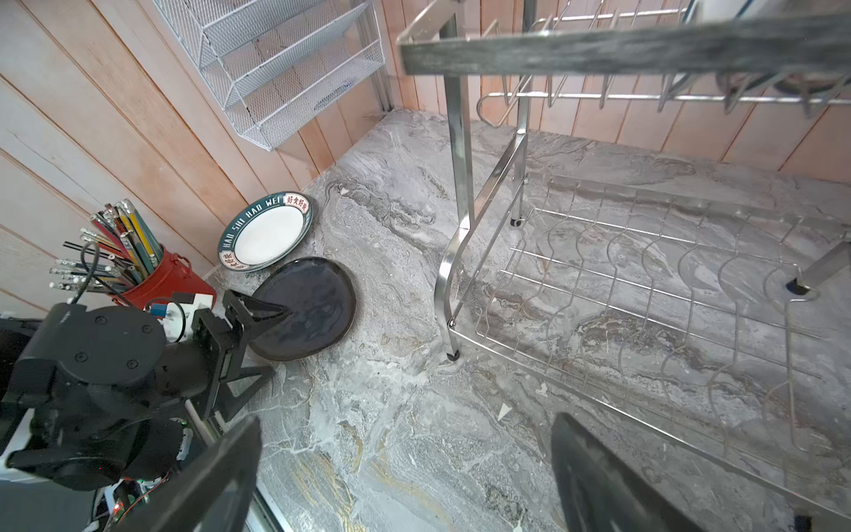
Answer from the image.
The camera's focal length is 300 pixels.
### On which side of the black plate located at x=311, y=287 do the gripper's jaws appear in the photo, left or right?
Right.

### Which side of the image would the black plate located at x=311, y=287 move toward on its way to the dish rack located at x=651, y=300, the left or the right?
Right.

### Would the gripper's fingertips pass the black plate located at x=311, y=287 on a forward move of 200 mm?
No.

